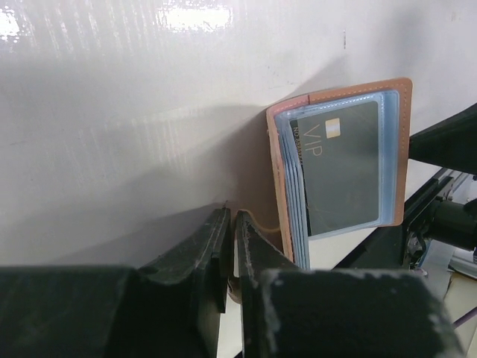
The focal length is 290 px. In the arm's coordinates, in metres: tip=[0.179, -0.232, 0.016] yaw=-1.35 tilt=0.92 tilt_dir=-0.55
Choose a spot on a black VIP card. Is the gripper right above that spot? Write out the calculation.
Black VIP card: at (337, 142)
Where the gripper would land: (220, 208)
Gap right in the image ≈ 0.056 m
Gap up in the image ≈ 0.034 m
Image right, in the arm's axes = (cos(yaw), sin(yaw)) = (cos(-1.35), sin(-1.35)) = (0.219, -0.976)
Image up, in the arm's axes = (-sin(yaw), cos(yaw)) = (0.976, 0.219)
Move = gap right × image right + gap up × image up = 0.056 × (0.219, -0.976) + 0.034 × (0.976, 0.219) = (0.045, -0.047) m
Target = tip + move = (0.179, -0.232) + (0.045, -0.047) = (0.224, -0.279) m
Distance to move = √(0.045² + (-0.047)²) = 0.065 m
Lined up (within 0.02 m)? 0.065 ≥ 0.02, so no
